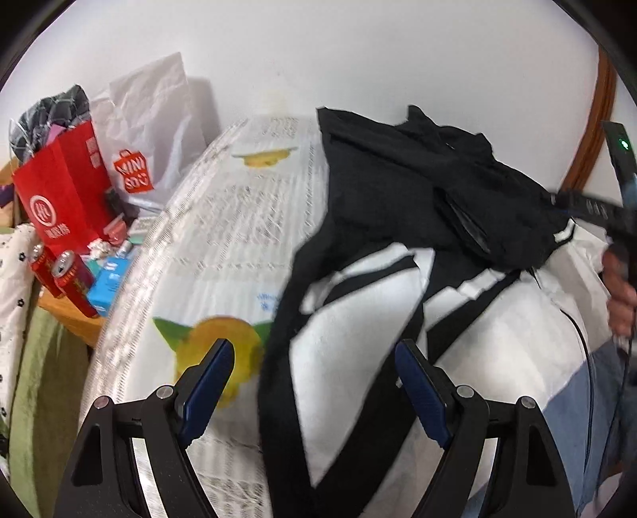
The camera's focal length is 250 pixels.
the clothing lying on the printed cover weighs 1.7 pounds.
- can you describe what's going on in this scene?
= a black and white piece of clothing is spread over a pale surface with printed text and yellow fruit on it, with a two-jawed gripper in front. on the left there are shopping bags, cans and a blue box, and on the right someone's hand is holding a black device.
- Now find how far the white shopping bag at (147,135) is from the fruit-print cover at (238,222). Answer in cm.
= 31.6
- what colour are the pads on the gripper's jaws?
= the pads on the jaws are dark blue.
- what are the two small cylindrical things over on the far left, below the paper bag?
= red drink cans
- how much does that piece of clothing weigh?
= it weighs 1.7 pounds.
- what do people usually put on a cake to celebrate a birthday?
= candles
